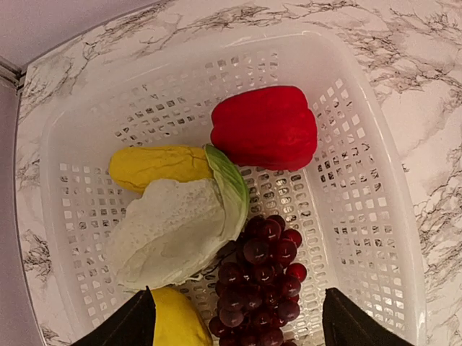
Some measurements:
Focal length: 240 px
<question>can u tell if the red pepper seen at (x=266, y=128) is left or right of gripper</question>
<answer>My answer: right.</answer>
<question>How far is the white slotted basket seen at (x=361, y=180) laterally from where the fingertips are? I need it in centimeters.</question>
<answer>About 9 centimeters to the right, I think.</answer>
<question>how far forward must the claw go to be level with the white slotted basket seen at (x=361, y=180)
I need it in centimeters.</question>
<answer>Something like 9 centimeters.</answer>
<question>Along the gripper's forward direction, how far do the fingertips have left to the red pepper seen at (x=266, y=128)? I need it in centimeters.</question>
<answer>Around 12 centimeters to go.</answer>
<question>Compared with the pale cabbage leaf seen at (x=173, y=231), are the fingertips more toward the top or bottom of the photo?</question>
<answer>The fingertips are closer to the bottom edge than the pale cabbage leaf seen at (x=173, y=231).</answer>
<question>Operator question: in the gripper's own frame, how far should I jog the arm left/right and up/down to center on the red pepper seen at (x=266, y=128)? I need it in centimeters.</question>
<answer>Shift 2 centimeters to the right and 4 centimeters up.</answer>
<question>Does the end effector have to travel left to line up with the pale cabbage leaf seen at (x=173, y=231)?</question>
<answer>yes</answer>
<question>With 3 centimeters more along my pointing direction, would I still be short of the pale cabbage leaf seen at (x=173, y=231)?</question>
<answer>yes</answer>
